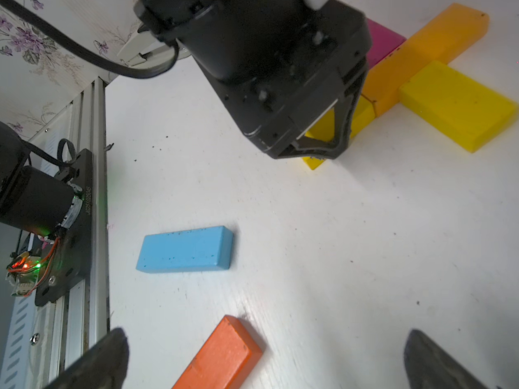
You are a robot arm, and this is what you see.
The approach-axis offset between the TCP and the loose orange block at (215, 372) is 3.8 cm.
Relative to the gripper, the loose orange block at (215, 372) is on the left.
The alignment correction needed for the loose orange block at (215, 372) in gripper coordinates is 2.7 cm to the left and 7.7 cm down.
